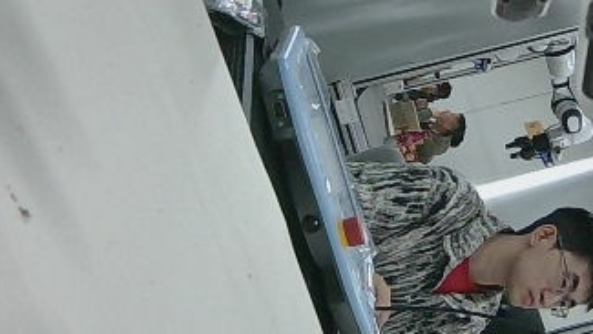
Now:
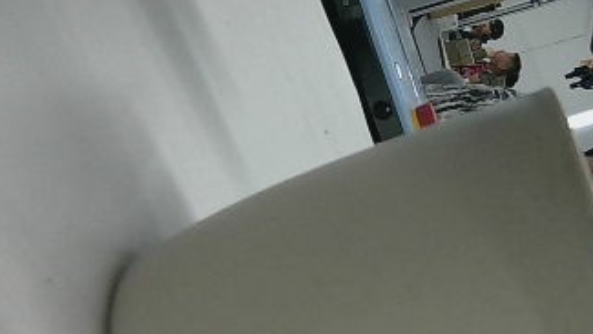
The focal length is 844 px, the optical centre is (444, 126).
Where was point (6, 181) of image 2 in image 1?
out of view
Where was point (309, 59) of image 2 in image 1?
[238, 208]
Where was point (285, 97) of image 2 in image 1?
[212, 259]
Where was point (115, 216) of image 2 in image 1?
out of view
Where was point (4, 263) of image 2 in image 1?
out of view
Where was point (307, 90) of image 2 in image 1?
[234, 241]
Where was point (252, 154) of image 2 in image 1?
[176, 331]
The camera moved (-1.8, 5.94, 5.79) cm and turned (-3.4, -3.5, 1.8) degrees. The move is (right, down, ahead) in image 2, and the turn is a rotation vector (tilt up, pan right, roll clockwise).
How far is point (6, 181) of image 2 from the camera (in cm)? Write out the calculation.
In image 1: out of view, so can't triangulate
Depth by eye ≈ 16.1 cm
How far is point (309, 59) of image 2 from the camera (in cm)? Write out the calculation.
In image 1: (238, 208)
Lens distortion: small
With the camera's turn undone = (238, 208) rotated by (3.4, 3.5, -1.8) degrees = (294, 162)
Shift in y = 162 − 59 = 103 px
Pixels from centre = 162 − 126 = 36 px
Depth = (focal length × move down − pixels from centre × move ahead) / shift = (844 × 5.94 − 36 × 5.79) / 103 = (5013.36 − 208.44) / 103 = 4804.92 / 103 = 46.6 cm
